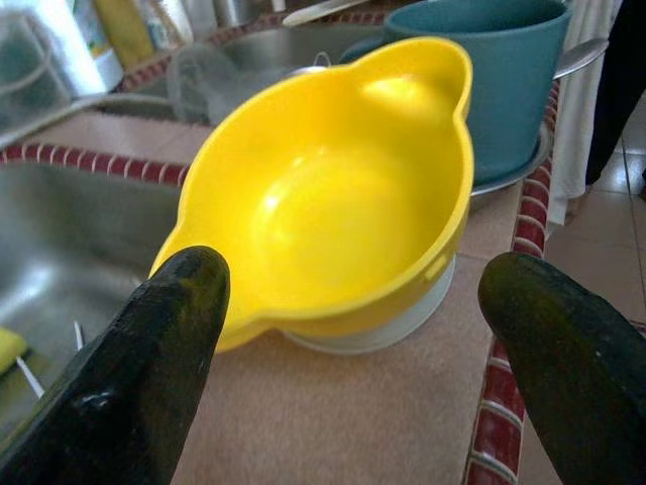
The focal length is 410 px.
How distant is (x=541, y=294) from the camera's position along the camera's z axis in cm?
7.9

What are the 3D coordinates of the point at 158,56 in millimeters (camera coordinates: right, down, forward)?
(-242, -268, 587)

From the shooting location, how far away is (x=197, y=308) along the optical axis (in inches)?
3.18

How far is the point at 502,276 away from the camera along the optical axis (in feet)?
0.306

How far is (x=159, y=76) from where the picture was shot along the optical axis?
53.9cm

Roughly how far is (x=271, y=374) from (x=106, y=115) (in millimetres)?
378

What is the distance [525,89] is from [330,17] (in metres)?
0.582

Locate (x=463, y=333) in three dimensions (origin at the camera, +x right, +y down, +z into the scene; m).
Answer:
(0.059, 0.040, 0.173)

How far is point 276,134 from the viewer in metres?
0.185

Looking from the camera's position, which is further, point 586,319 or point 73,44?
point 73,44

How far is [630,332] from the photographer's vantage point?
6.6 centimetres

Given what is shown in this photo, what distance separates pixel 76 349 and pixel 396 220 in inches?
14.63

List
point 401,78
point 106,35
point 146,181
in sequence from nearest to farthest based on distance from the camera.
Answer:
point 401,78
point 146,181
point 106,35

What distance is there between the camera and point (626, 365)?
0.060 metres

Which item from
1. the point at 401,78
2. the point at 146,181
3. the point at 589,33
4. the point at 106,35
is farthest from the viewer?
the point at 589,33

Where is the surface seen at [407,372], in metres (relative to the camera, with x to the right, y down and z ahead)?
(0.033, 0.053, 0.163)

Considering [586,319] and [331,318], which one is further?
[331,318]

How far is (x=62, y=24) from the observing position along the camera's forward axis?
42.5 cm

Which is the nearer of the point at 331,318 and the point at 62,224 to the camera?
the point at 331,318

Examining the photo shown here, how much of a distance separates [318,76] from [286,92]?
1.6cm

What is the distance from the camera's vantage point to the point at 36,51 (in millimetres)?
400

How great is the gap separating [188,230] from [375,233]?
7.7cm

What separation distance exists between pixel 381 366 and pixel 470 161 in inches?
3.48
